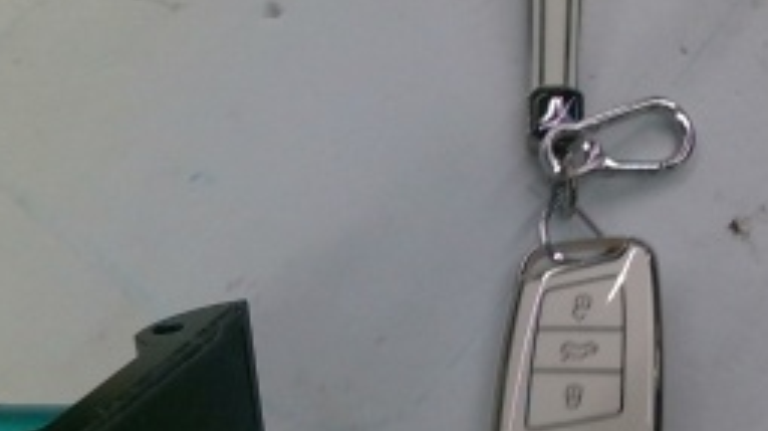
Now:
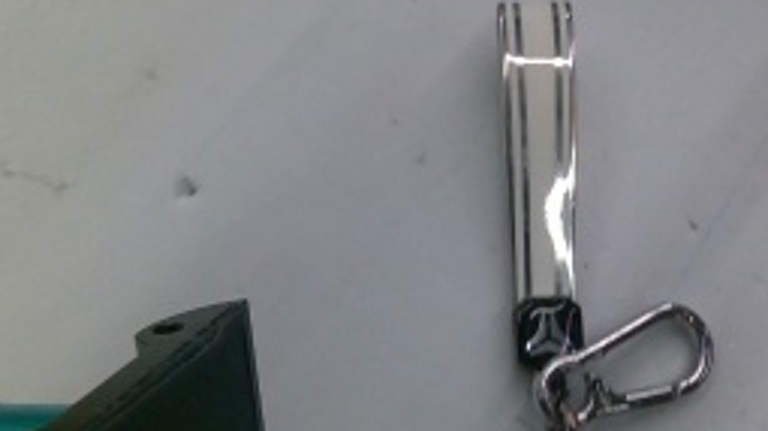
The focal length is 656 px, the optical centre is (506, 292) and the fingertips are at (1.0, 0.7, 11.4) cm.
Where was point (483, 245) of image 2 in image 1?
[505, 59]
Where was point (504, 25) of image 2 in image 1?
out of view
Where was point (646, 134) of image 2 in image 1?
out of view
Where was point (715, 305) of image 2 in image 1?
[699, 110]
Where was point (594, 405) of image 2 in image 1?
[591, 165]
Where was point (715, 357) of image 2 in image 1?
[697, 146]
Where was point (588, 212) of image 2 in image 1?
[595, 37]
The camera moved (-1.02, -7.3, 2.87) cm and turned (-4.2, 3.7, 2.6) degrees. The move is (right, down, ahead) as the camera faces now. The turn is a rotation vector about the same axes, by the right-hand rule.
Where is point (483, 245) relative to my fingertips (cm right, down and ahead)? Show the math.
Match in image 1: (505, 59)
Lens distortion: small
Without the rotation = (505, 59) rotated by (4.2, -3.7, -2.6) degrees = (450, 4)
Shift in y = 4 - 245 = -241 px
Pixels from centre = 4 - 292 = -288 px
Depth = (focal length × move down - pixels from centre × move ahead) / shift = (656 × (-7.3) - (-288) × 2.87) / (-241) = (-4788.8 - (-826.56)) / (-241) = -3962.24 / (-241) = 16.4 cm
Right of the camera = (x - centre x) × depth / focal length = (483 - 506) × 16.4 / 656 = -0.6 cm
Down from the camera = (y - centre y) × depth / focal length = (245 - 292) × 16.4 / 656 = -1.2 cm
Offset = (right, down, depth) - fingertips = (-0.6, -1.2, 16.4) - (1.0, 0.7, 11.4) = (-1.6, -1.9, 5.0) cm
Is that point where the fingertips would close? no
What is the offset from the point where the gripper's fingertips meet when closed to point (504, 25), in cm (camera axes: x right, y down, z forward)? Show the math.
Match in image 1: out of view, so can't triangulate
Estimated depth ≈ 16.7 cm
Right of the camera = (x - centre x) × depth / focal length = (504 - 506) × 16.7 / 656 = -0.1 cm
Down from the camera = (y - centre y) × depth / focal length = (25 - 292) × 16.7 / 656 = -6.8 cm
Offset = (right, down, depth) - fingertips = (-0.1, -6.8, 16.7) - (1.0, 0.7, 11.4) = (-1.1, -7.5, 5.3) cm
Is that point where the fingertips would close? no
